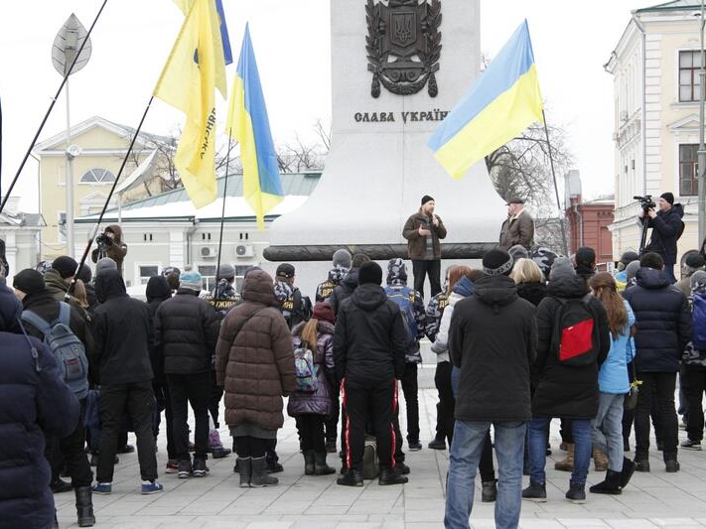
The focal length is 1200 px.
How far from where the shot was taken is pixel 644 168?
56.6 metres

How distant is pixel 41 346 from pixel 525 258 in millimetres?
5062

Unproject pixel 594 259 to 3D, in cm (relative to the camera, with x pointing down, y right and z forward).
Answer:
(-4, 200, 992)

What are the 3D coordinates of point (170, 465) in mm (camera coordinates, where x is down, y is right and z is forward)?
(1791, -1623, 10657)

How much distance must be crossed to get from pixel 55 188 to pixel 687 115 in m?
40.6

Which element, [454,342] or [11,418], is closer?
[11,418]

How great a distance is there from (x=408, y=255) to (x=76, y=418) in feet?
35.0

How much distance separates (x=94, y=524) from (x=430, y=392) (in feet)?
27.3

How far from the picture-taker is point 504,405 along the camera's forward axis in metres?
7.29

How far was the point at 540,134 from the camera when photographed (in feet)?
183

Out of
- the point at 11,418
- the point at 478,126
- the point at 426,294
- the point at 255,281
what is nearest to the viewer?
the point at 11,418

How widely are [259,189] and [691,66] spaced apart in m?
45.8

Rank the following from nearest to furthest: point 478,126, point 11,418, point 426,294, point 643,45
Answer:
point 11,418 → point 478,126 → point 426,294 → point 643,45

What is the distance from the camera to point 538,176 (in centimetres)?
5436

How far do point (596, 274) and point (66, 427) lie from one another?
5.25m

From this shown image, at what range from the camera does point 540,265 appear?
10992mm

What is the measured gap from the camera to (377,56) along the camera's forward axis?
57.4ft

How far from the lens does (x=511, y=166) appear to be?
5319 centimetres

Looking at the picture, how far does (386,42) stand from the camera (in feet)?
57.2

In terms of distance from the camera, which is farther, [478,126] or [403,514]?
[478,126]

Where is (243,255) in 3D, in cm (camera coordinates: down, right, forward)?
(-37, -453, 4976)

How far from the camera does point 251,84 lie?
14.5 metres

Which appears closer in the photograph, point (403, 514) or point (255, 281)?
point (403, 514)
